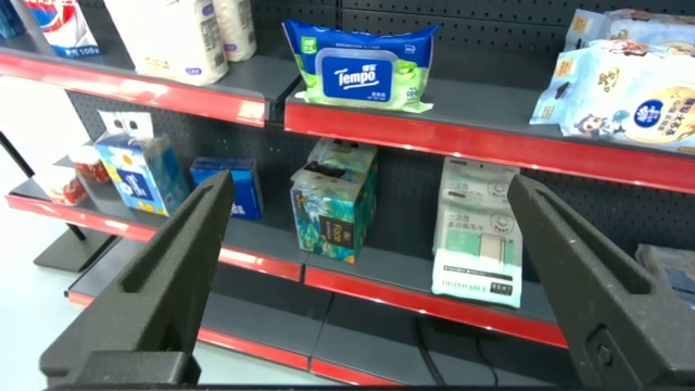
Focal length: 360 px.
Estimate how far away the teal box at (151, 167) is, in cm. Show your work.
Real size: about 15.2 cm
Edges: (115, 186), (175, 155)
Apparent size = sqrt((175 - 115)^2 + (186 - 155)^2) = 68 px
Depth = focal length * real size / apparent size = 360 * 15.2 / 68 = 80.5 cm
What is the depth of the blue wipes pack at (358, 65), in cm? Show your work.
Real size: about 17.7 cm
Edges: (298, 63), (428, 69)
Apparent size = sqrt((428 - 298)^2 + (69 - 63)^2) = 130 px
Depth = focal length * real size / apparent size = 360 * 17.7 / 130 = 49.0 cm
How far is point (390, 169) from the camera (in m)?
0.91
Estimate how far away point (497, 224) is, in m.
0.76
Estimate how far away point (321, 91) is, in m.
0.51
